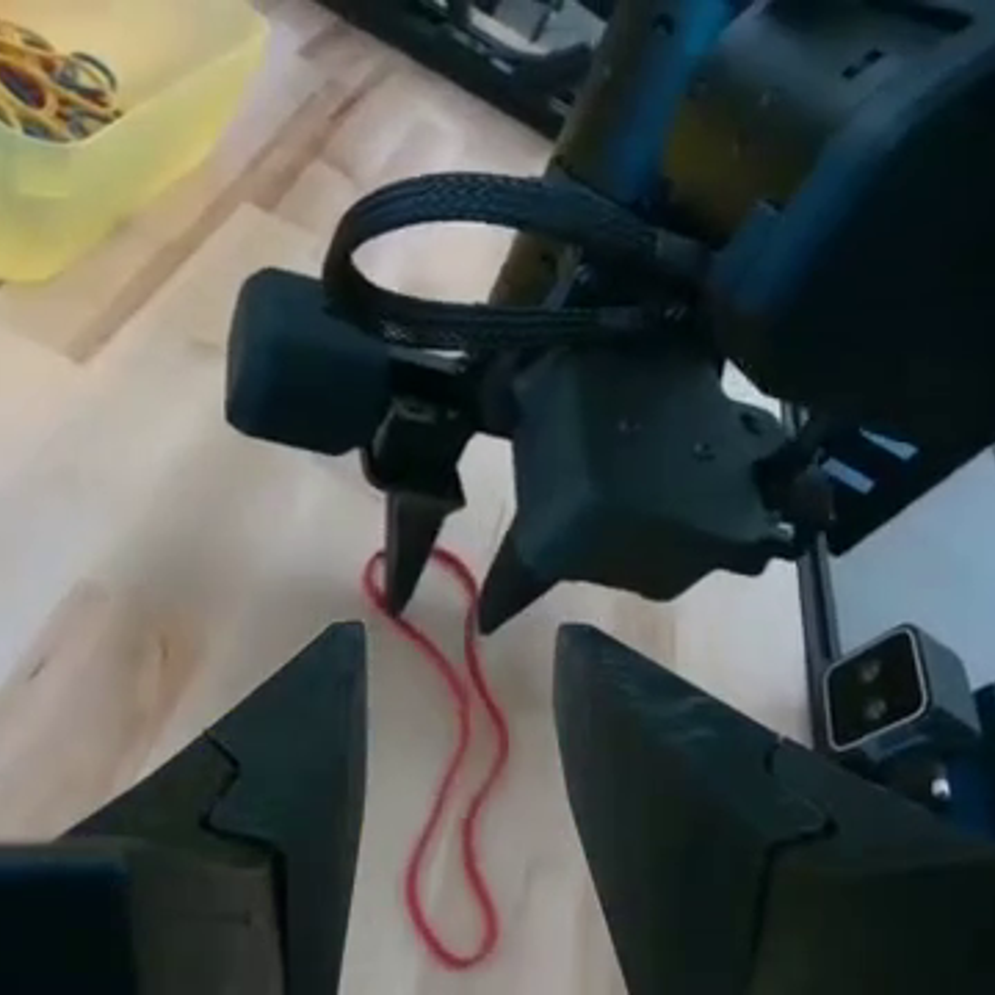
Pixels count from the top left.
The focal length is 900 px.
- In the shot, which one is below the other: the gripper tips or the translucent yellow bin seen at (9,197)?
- the gripper tips
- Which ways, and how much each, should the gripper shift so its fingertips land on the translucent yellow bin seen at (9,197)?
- 13.7 cm to the left / 5.1 cm up / 22.0 cm forward
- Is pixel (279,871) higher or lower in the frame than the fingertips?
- lower
